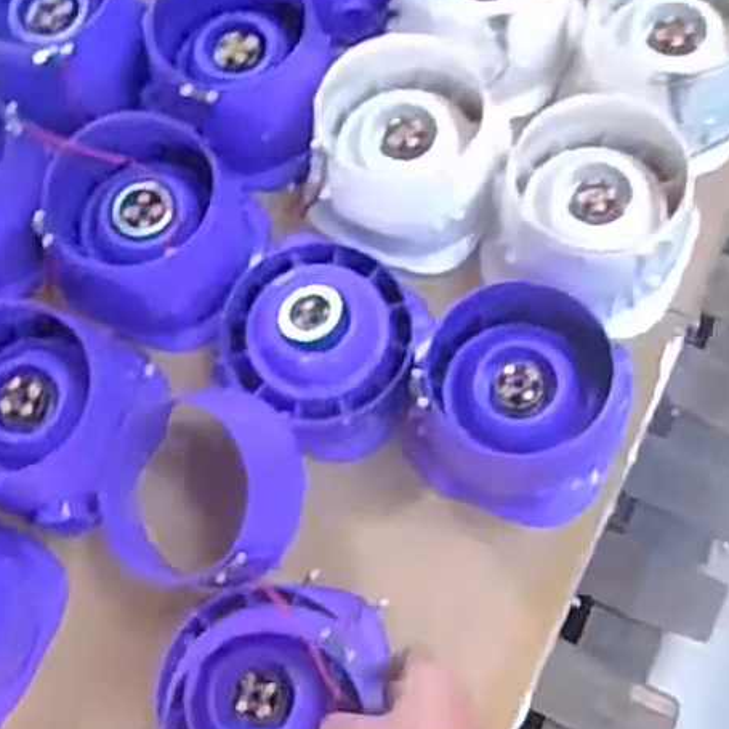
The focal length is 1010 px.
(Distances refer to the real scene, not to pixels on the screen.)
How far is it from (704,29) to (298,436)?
393 mm

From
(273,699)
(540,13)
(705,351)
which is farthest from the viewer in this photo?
(705,351)

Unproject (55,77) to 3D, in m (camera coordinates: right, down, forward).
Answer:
(-0.215, -0.200, 0.712)

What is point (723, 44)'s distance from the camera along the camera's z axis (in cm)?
68.7

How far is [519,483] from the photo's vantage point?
0.63 meters

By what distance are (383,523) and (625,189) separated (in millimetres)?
274

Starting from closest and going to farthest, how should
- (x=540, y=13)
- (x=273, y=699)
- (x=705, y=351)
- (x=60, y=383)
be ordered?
(x=273, y=699) < (x=60, y=383) < (x=540, y=13) < (x=705, y=351)

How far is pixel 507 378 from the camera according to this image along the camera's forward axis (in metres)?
0.63

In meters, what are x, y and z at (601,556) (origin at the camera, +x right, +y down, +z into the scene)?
(0.270, 0.219, 1.143)

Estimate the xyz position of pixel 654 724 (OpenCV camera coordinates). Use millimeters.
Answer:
(313, 389, 1078)

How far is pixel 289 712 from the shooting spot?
0.58 meters

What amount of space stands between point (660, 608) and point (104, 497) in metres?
0.72

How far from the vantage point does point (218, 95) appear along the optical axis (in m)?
0.68

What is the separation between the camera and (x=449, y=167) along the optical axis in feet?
2.25

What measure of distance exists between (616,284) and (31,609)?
1.418ft

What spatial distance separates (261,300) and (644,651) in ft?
2.29

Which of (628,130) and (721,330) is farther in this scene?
(721,330)

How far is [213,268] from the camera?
69.6 cm

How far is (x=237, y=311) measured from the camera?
68.6cm

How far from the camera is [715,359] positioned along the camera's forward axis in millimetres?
1223

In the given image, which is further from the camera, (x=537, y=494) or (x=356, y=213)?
(x=356, y=213)

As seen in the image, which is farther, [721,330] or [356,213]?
[721,330]

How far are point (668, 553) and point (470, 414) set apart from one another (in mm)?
592
